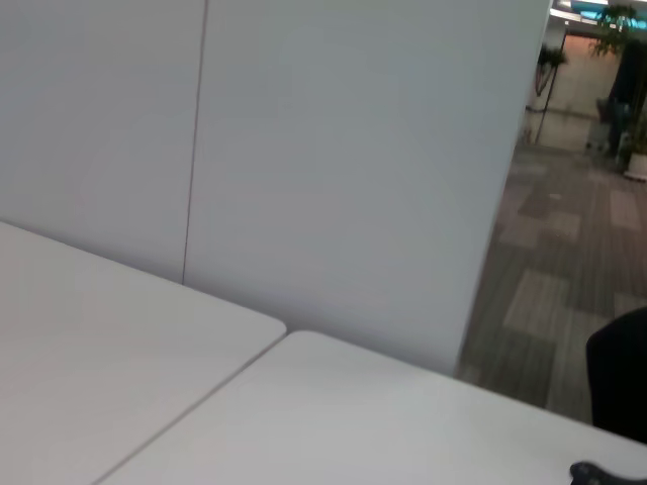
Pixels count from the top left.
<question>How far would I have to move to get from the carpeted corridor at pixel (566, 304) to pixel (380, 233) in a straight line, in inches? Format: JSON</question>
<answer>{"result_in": 98.8}</answer>
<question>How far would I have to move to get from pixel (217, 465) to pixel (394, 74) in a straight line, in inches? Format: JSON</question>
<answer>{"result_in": 17.3}</answer>
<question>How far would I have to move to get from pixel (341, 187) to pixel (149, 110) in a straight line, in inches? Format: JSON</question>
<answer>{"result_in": 11.2}</answer>
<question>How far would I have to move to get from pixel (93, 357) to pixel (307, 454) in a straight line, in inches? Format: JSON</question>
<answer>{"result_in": 10.2}</answer>
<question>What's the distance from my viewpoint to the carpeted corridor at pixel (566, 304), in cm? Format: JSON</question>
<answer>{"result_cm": 296.4}</answer>
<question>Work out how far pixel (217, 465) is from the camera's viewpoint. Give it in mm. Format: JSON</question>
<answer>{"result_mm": 523}</answer>
